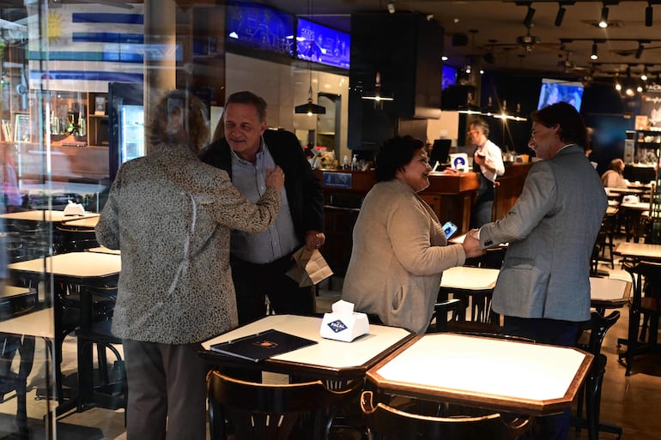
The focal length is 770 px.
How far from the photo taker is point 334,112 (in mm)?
11445

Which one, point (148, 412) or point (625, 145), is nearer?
point (148, 412)

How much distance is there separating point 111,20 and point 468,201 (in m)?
6.90

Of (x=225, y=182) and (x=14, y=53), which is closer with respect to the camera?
(x=225, y=182)

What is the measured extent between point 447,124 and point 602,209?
15364 millimetres

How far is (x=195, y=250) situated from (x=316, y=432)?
0.89 meters

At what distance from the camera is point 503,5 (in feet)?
35.6

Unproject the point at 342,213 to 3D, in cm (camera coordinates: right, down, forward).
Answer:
(13, -7, 882)

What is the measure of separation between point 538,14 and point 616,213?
3.19 metres

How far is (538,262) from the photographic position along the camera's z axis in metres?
3.65

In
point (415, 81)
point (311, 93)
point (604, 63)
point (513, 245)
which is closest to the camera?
point (513, 245)

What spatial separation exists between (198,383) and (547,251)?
173 cm

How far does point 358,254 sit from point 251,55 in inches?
149

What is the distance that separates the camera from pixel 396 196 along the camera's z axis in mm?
3639

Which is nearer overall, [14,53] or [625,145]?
[14,53]

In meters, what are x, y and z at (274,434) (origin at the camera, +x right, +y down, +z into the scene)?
(-0.19, 0.74, 2.64)

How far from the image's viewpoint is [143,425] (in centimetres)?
324

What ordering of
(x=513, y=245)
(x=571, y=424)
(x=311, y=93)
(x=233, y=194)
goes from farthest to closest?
(x=311, y=93) > (x=571, y=424) > (x=513, y=245) > (x=233, y=194)

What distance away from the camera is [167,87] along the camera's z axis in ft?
16.5

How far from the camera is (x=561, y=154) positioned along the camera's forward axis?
145 inches

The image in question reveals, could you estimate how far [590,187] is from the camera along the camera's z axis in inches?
143

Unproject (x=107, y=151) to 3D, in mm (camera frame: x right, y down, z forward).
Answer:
(-1351, -416, 4648)

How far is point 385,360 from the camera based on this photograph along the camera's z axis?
2703 mm
